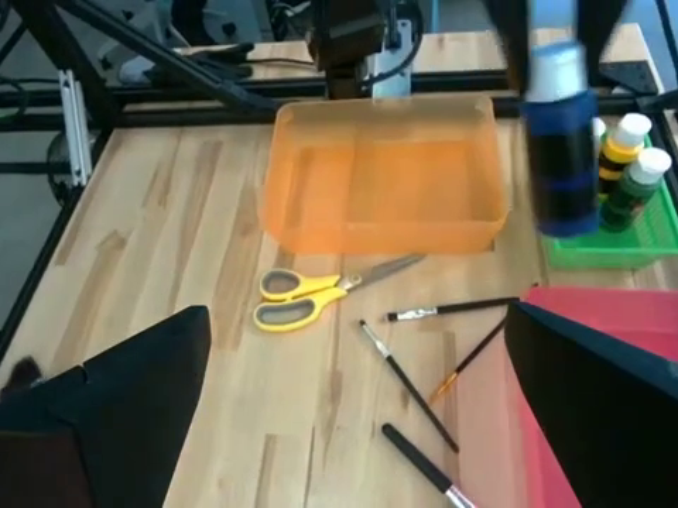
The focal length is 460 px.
If I'm looking through this camera, how far away is the yellow scissors?
A. 49.8 cm
B. 194.0 cm
C. 98.3 cm
Answer: A
If I'm looking through this camera, how far away is the green basket?
A. 28.2 cm
B. 45.2 cm
Answer: B
If I'm looking through this camera, how far away is the orange bin?
A. 57.1 cm
B. 102.9 cm
Answer: A
If I'm looking through this camera, how far away is the blue paint bottle?
A. 62.6 cm
B. 105.5 cm
C. 37.1 cm
D. 22.0 cm
Answer: D
